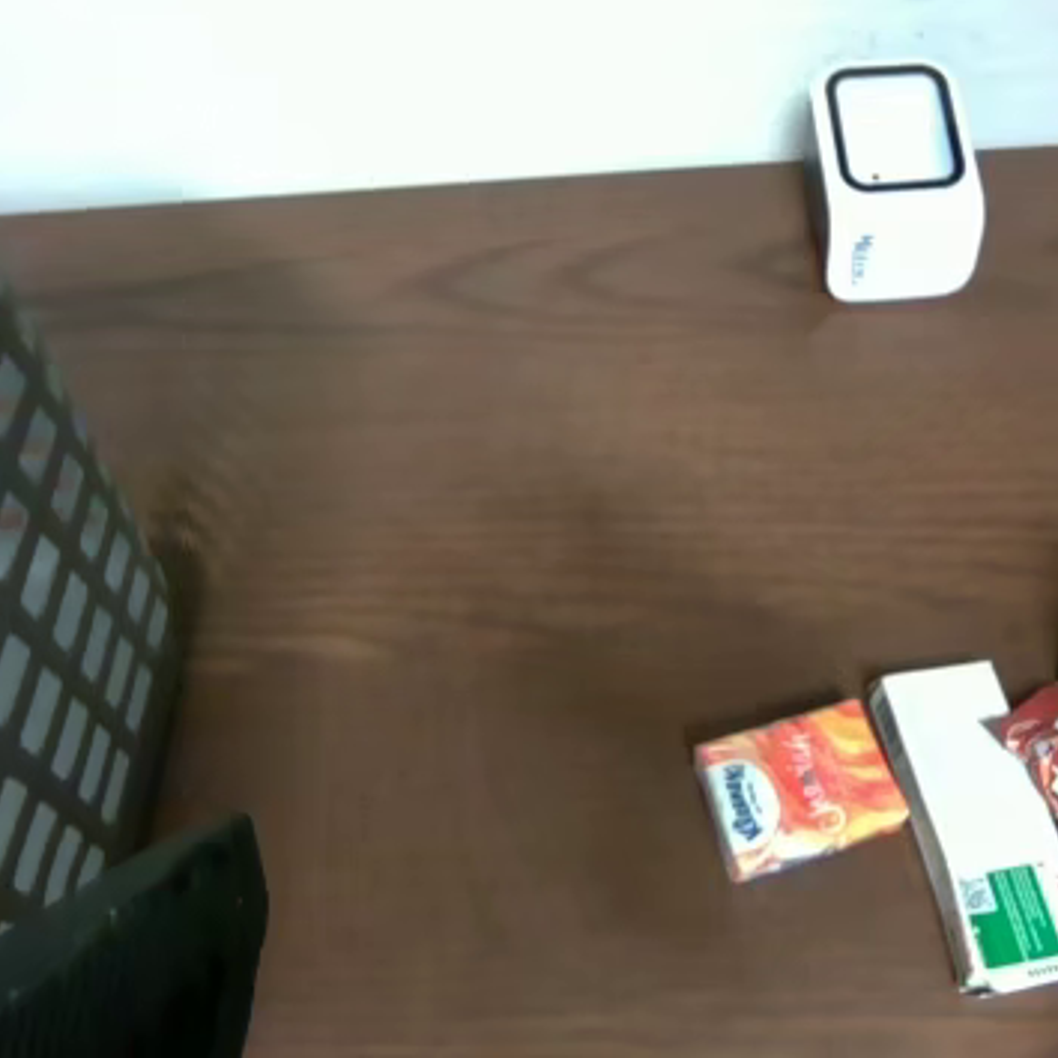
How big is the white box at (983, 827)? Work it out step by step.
Actual size ≈ 12.3 cm
Endpoints: (933, 671), (1034, 984)
Size in pixels = √((1034 − 933)² + (984 − 671)²) = 329 px
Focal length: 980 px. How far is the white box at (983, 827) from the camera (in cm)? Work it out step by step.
Depth = focal length × actual size / size in pixels = 980 × 12.3 / 329 = 36.6 cm
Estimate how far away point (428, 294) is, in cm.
58.6
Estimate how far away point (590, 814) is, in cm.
40.7
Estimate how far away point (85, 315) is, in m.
0.578
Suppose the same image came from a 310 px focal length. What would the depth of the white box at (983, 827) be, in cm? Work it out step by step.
Depth = focal length × actual size / size in pixels = 310 × 12.3 / 329 = 11.6 cm
